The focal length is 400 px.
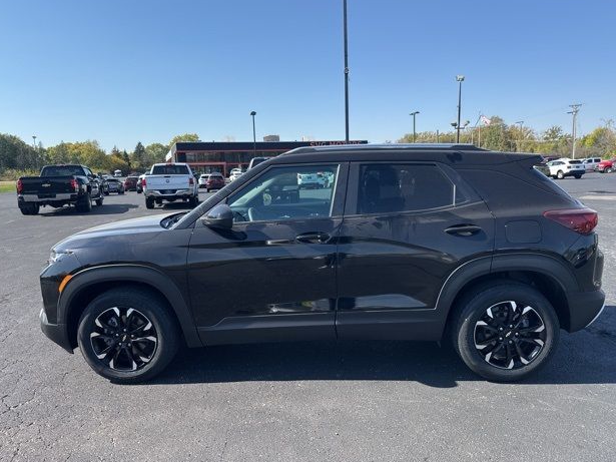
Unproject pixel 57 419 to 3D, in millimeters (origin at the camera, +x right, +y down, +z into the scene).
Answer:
(-1808, 1359, 2899)

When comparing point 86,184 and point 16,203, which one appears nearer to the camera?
point 86,184

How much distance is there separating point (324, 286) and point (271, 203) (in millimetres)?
812

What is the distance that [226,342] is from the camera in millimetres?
3239

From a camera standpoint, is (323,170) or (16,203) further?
(16,203)

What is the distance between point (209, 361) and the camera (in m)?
3.70

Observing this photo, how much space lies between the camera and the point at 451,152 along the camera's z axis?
10.6ft

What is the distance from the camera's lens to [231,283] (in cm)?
312

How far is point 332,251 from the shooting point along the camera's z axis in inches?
121

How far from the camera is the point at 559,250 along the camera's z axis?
3.04 metres

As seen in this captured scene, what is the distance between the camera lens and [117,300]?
322 cm

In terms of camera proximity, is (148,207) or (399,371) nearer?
(399,371)

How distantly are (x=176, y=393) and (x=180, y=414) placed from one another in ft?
0.97

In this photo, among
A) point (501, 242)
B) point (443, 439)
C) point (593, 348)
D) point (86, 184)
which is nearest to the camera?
point (443, 439)

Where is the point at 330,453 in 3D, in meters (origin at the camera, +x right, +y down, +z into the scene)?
(0.14, 1.38, 2.48)

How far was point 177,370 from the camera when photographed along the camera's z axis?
3541 mm

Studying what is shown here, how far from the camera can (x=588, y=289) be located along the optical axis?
3139 millimetres

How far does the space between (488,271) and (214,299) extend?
2155mm

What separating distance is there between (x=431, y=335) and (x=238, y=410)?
5.26ft

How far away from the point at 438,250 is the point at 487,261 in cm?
39

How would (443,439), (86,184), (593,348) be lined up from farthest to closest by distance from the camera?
(86,184) > (593,348) > (443,439)

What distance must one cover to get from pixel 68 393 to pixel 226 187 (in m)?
2.08

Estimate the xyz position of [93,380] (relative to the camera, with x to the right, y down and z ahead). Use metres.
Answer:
(-1.83, 1.27, 3.41)
